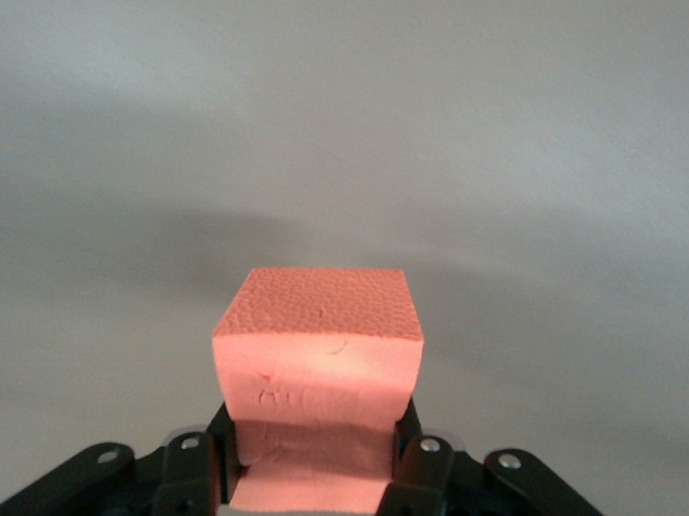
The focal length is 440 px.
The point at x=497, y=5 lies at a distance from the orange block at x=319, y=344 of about 26.0 cm.
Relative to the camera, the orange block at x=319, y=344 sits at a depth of 12.4 cm.
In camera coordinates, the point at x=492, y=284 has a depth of 31.8 cm.
